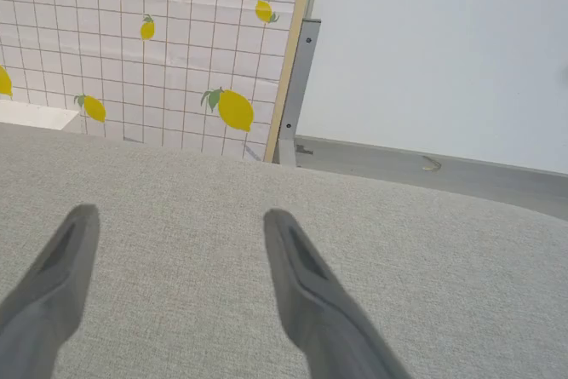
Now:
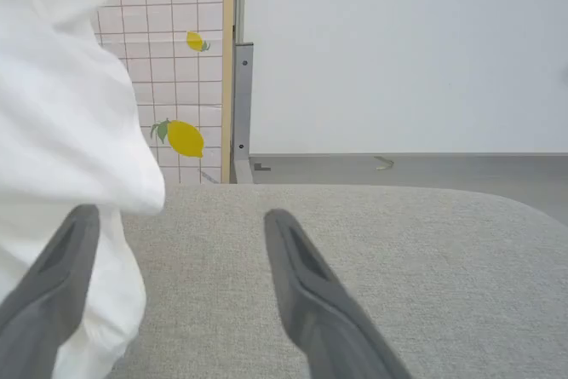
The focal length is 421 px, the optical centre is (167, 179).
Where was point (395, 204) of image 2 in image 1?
[461, 214]
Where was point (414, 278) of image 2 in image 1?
[477, 292]
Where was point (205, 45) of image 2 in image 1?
[273, 17]
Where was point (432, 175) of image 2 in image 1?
[479, 184]
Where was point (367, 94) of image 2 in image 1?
[429, 91]
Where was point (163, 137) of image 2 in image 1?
[213, 106]
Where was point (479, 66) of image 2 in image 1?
[555, 79]
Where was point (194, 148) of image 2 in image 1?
[243, 121]
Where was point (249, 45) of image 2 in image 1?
[317, 22]
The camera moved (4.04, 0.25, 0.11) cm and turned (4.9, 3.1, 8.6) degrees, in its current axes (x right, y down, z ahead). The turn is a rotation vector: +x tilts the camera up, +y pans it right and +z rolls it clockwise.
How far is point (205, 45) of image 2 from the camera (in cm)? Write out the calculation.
In image 1: (273, 17)
Lens distortion: small
Without the rotation = (273, 17) rotated by (-4.9, -3.1, -8.6) degrees = (225, 47)
Shift in x = 225 − 205 = 20 px
Pixels from centre = 225 − 167 = 58 px
Depth = (focal length × move right − pixels from centre × move ahead) ÷ shift = (421 × 4.04 − 58 × 0.11) ÷ 20 = (1700.84 − 6.38) ÷ 20 = 1694.46 ÷ 20 = 84.7 cm
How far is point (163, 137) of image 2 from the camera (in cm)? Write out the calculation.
In image 1: (213, 106)
Lens distortion: small
Without the rotation = (213, 106) rotated by (-4.9, -3.1, -8.6) degrees = (181, 138)
Shift in x = 181 − 163 = 18 px
Pixels from centre = 181 − 167 = 14 px
Depth = (focal length × move right − pixels from centre × move ahead) ÷ shift = (421 × 4.04 − 14 × 0.11) ÷ 18 = (1700.84 − 1.54) ÷ 18 = 1699.3 ÷ 18 = 94.4 cm
